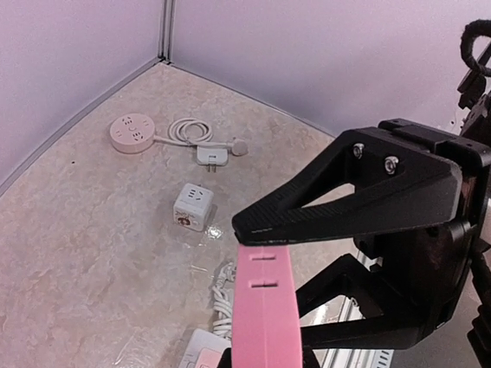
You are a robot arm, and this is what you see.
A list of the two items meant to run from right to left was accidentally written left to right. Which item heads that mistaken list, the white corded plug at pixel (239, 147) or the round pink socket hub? The round pink socket hub.
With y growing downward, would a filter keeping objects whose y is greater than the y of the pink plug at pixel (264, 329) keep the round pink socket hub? No.
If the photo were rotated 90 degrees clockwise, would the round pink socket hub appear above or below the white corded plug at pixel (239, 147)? Above.
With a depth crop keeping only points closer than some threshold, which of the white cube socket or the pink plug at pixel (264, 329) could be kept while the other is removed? The pink plug.
